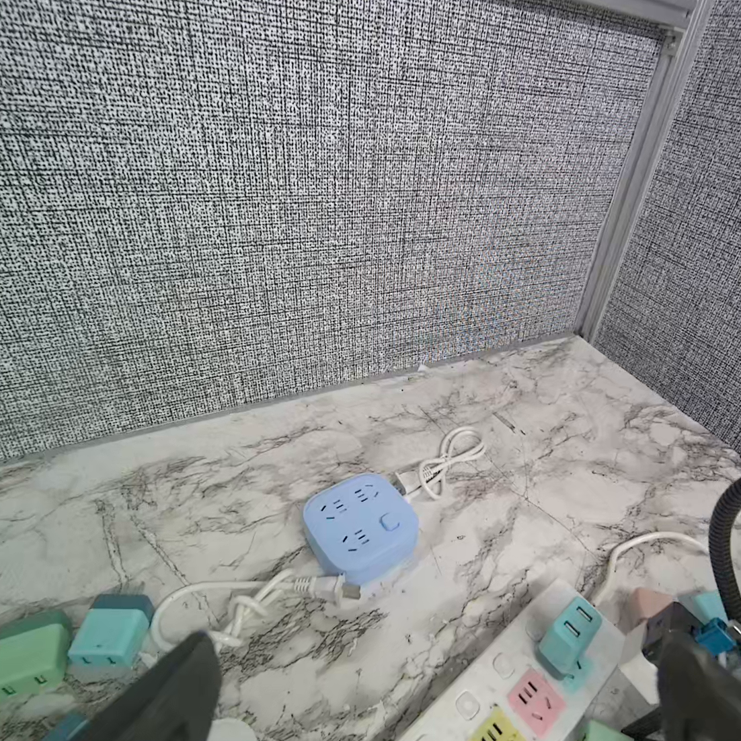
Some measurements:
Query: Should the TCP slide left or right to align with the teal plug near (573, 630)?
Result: The teal plug near (573, 630)? right.
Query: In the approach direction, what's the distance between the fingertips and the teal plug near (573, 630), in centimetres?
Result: It's 16.2 cm.
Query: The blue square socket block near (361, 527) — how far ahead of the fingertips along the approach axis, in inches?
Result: The blue square socket block near (361, 527): 10.5 in.
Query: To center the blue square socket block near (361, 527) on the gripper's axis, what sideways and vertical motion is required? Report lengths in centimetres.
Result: Go 6.3 cm left and 20.8 cm down.
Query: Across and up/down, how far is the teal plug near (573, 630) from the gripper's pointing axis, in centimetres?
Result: Go 10.6 cm right and 20.5 cm down.
